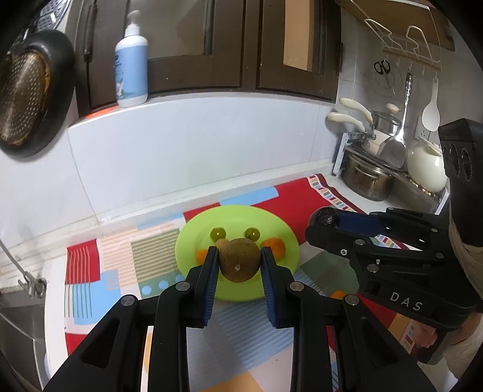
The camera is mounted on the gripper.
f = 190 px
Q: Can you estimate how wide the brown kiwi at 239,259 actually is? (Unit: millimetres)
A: Around 25 millimetres, I'd say.
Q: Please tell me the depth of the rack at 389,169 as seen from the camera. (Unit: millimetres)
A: Roughly 398 millimetres.
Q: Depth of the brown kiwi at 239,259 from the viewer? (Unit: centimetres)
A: Looks like 10.3 centimetres.
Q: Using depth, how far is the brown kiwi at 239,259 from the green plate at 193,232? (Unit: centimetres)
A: Around 24.9 centimetres, point to point.
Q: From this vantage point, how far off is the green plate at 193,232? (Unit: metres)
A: Around 0.336 metres.
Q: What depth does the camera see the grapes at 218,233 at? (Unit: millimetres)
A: Roughly 324 millimetres from the viewpoint.
